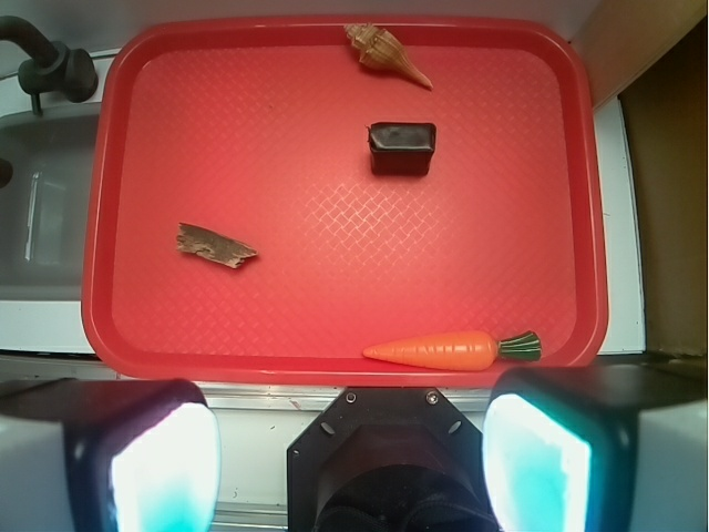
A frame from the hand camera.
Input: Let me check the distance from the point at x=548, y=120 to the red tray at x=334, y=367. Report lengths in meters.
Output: 0.272
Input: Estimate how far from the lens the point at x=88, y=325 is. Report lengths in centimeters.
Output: 28.0
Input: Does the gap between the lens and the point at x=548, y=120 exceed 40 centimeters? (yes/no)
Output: No
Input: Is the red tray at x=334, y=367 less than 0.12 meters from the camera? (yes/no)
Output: No
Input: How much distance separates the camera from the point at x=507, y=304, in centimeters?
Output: 28.4
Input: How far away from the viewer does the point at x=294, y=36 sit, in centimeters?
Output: 30.6
